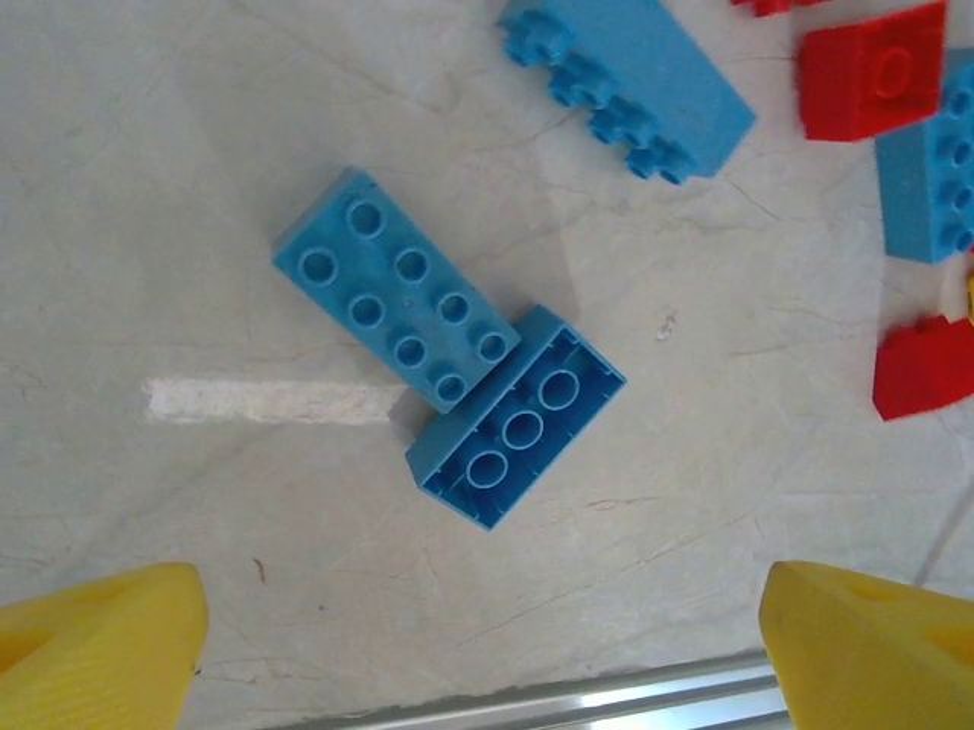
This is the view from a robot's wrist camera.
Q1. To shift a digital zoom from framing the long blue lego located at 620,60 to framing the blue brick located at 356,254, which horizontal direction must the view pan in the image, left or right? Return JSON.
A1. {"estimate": "left"}

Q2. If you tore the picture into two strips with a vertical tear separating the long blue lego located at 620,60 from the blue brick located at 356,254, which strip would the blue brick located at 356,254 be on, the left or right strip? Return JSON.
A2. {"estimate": "left"}

